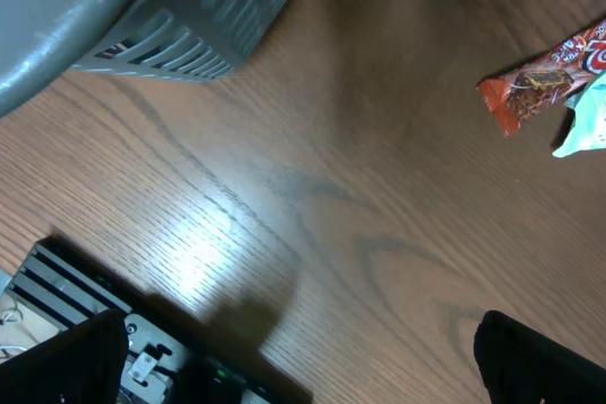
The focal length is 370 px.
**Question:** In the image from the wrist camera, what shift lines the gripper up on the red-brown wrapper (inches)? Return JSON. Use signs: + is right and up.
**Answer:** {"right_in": 7.4, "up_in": 0.9}

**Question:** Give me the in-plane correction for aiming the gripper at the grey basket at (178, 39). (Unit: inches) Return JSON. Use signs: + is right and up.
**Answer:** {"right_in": -1.9, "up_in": 2.6}

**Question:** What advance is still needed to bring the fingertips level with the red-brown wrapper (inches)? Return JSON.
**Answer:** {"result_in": 9.6}

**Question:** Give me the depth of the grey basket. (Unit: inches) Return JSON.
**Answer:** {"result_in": 5.7}

